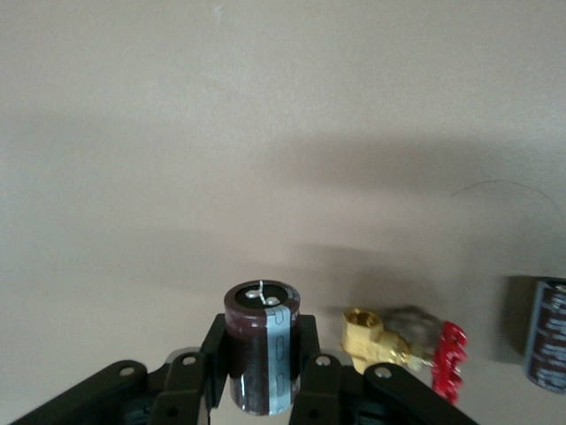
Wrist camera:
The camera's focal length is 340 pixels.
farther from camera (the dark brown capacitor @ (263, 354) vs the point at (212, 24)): the point at (212, 24)
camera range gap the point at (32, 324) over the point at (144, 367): 0.177 metres
